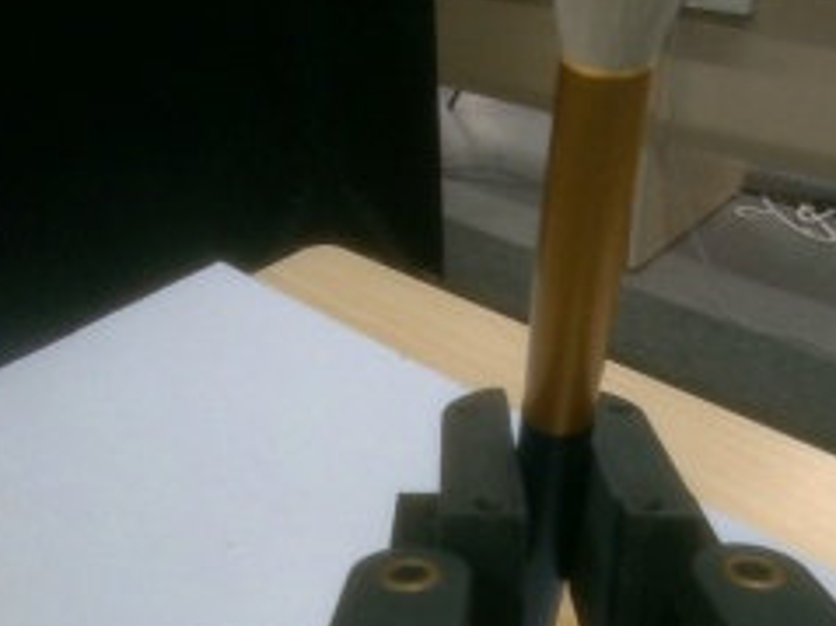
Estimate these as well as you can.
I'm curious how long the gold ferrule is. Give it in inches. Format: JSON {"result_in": 1.5}
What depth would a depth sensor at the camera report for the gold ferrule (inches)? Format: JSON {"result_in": 2.7}
